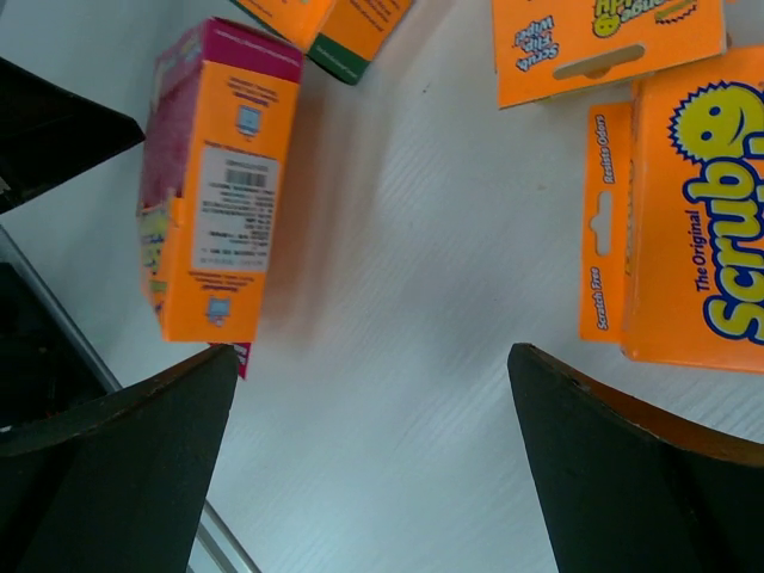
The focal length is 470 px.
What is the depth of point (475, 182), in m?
0.22
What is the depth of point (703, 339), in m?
0.15
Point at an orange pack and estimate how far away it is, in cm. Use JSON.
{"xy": [675, 289], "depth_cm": 15.0}
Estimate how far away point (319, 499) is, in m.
0.26
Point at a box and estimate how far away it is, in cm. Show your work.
Location: (223, 102)
Opposite edges: (183, 340), (236, 24)
Span in the image = √((236 − 183)² + (340 − 24)²) = 320 px
Actual span ≈ 13.4 cm
Depth = focal length × actual span ÷ span in the image = 470 × 13.4 ÷ 320 = 19.7 cm
